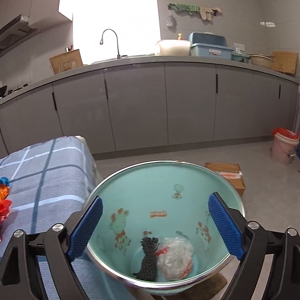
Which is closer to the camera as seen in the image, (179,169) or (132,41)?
(179,169)

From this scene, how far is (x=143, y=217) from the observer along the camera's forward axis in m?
0.318

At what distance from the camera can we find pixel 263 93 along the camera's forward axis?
1.093 m

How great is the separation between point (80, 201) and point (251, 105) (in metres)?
1.469

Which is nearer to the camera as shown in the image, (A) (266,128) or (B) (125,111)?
(B) (125,111)

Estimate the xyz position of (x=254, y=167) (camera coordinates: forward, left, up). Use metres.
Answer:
(1.000, -0.820, -0.131)

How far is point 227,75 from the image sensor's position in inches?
40.06

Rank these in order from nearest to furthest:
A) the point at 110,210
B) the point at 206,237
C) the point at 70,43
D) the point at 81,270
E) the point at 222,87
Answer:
the point at 81,270
the point at 110,210
the point at 206,237
the point at 222,87
the point at 70,43

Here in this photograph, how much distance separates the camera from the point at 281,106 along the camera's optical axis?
1.152m

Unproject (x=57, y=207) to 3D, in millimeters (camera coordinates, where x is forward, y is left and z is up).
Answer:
(187, 138, -84)

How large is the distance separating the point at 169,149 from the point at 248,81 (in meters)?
0.943

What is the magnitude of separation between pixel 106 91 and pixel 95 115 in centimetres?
20.0

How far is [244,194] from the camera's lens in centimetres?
78.5

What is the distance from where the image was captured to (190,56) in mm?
934

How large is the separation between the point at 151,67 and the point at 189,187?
37.43 inches

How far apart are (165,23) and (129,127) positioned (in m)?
1.226

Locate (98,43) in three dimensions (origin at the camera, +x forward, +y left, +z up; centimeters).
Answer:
(127.2, 55.3, 113.3)

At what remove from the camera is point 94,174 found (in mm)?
414

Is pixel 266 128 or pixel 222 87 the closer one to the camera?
pixel 222 87

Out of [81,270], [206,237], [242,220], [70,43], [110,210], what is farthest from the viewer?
[70,43]

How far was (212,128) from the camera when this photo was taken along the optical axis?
1.226 meters

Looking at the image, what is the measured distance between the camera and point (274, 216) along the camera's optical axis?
0.582 m

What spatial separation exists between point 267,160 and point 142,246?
1.278 meters
